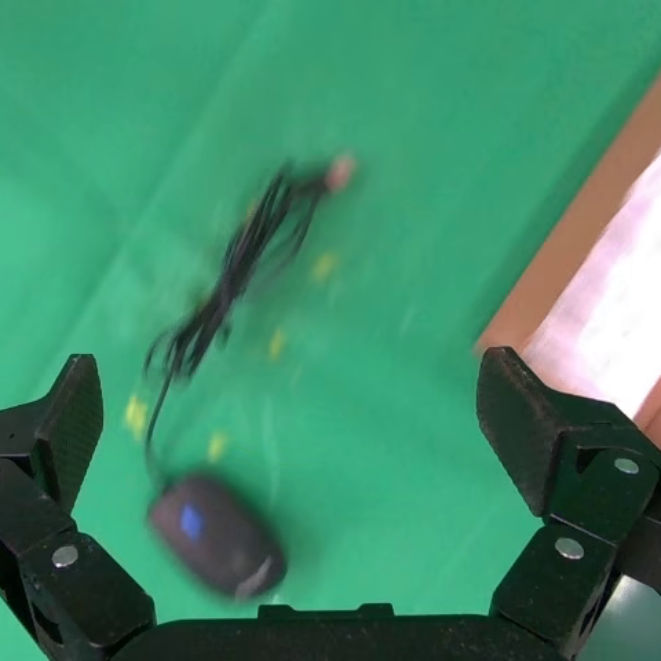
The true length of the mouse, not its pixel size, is 3.8 inches.
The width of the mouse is 2.2 inches.
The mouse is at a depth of 15.1 inches.
